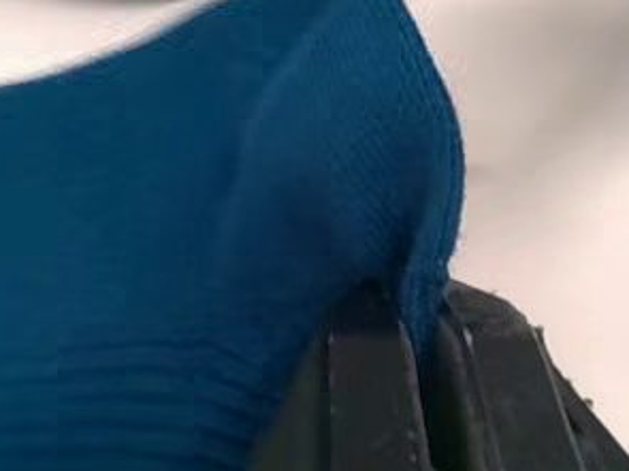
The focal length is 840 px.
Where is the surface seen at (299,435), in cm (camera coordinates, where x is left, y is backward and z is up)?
(0.1, -6.7, -1.6)

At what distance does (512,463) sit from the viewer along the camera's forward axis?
0.063m

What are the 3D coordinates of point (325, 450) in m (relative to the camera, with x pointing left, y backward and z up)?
(-0.001, -0.063, -0.016)

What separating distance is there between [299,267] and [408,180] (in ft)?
0.065

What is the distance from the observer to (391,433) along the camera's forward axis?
0.064 meters

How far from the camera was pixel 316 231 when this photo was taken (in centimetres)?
10.2

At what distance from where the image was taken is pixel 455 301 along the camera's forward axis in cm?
8.0

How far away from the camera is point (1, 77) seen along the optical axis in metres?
0.163

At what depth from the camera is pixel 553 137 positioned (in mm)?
207

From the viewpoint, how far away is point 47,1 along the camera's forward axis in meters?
0.189

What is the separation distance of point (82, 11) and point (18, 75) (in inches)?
1.32

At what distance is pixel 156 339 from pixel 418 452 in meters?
0.056

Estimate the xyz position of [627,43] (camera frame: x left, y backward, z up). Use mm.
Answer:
(-92, -246, 57)

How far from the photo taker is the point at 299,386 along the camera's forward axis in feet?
0.236

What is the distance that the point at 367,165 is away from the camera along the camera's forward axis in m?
0.095
